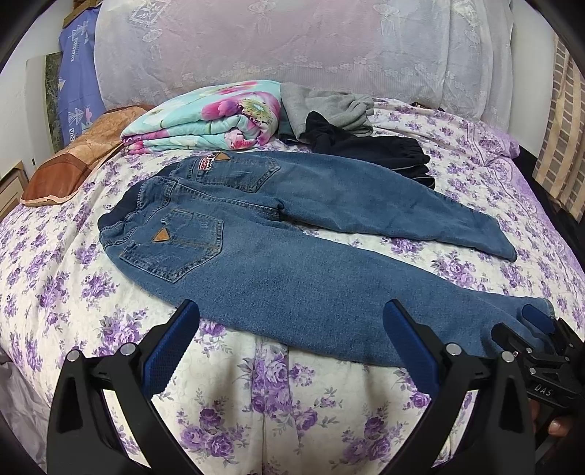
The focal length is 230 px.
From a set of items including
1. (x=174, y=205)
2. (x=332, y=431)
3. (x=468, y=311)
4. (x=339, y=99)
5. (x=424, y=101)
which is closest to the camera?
(x=332, y=431)

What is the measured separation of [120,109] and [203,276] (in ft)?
3.015

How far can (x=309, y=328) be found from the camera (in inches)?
6.93

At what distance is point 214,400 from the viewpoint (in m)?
0.130

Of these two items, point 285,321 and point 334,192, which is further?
point 334,192

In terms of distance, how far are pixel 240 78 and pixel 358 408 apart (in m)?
0.964

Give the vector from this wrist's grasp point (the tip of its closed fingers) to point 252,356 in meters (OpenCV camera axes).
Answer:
(-0.030, 0.060, 0.034)

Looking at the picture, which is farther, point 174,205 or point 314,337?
point 174,205

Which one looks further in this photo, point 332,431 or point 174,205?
point 174,205

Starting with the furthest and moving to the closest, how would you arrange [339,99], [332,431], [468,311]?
[339,99] > [468,311] > [332,431]

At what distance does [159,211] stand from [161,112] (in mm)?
400

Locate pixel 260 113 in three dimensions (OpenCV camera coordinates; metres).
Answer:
(-0.065, -0.280, 0.436)

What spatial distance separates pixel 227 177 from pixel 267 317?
22.5 centimetres

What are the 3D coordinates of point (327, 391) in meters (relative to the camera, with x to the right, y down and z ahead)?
(0.030, 0.122, 0.150)

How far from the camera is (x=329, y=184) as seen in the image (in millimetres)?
341

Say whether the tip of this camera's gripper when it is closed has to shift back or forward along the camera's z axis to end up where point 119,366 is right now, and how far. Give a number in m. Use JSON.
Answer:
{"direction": "back", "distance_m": 0.080}

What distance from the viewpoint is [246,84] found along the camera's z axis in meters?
0.607

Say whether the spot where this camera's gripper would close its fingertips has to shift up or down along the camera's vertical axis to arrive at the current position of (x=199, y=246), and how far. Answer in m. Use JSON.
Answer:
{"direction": "up", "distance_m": 0.028}

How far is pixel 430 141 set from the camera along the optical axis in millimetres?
602

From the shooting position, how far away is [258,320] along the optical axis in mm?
177

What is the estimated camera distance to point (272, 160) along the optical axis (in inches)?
13.75

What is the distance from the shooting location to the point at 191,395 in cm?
12.8

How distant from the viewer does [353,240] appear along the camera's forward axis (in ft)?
0.938

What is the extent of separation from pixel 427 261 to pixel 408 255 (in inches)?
1.17

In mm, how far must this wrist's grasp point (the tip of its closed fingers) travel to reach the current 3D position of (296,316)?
60

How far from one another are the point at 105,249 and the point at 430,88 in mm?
1029

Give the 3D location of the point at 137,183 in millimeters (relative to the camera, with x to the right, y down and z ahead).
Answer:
(-247, -91, 294)
